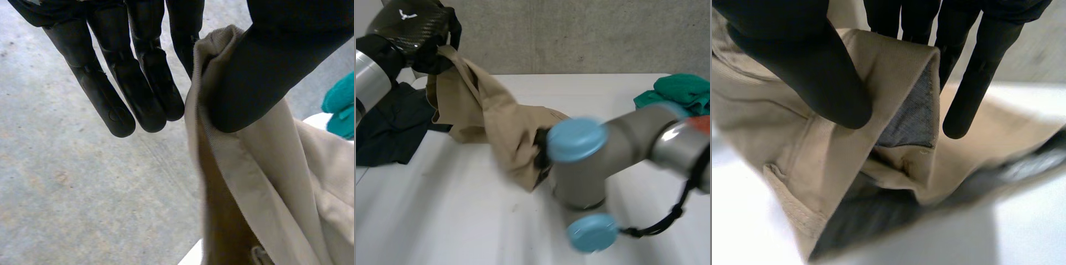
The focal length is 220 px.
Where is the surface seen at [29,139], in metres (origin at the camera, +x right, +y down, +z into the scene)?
(-0.393, 0.013, 0.571)

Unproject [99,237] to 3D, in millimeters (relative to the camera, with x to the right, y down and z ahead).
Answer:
(-210, 279, 583)

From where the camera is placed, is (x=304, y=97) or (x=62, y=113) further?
(x=304, y=97)

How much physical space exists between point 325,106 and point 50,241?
34.12 inches

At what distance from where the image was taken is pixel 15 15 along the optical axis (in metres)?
0.628

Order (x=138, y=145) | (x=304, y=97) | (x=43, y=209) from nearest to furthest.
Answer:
(x=43, y=209), (x=138, y=145), (x=304, y=97)

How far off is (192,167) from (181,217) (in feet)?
0.525

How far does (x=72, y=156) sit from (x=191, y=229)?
0.416m

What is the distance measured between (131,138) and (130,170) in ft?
0.315

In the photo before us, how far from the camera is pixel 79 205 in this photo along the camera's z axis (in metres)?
0.580

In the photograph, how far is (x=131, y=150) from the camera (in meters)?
0.659

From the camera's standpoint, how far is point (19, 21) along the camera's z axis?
629 millimetres

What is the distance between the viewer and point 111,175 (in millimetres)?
624

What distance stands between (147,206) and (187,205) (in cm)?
13.0

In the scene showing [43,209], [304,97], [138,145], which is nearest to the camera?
[43,209]

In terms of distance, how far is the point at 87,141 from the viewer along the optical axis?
24.47 inches

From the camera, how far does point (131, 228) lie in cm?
61.4

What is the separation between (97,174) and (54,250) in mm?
211

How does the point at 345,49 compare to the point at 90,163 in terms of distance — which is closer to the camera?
the point at 90,163

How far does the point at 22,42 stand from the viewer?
0.620m

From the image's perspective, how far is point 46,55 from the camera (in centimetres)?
63.7

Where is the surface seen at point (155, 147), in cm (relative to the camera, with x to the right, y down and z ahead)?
(-6.9, 4.1, 68.8)

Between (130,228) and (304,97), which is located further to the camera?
(304,97)
